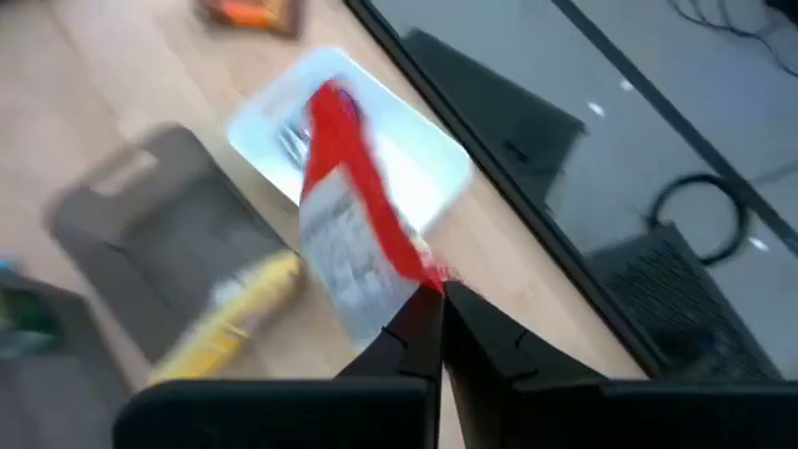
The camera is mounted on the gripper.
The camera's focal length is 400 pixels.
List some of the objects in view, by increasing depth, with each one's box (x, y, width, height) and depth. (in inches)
1. green object: [0, 288, 60, 71], 12.7 in
2. dark gray bin: [0, 269, 131, 180], 14.4 in
3. dark gray bin: [49, 127, 237, 235], 16.1 in
4. white plastic tray: [227, 47, 246, 186], 17.4 in

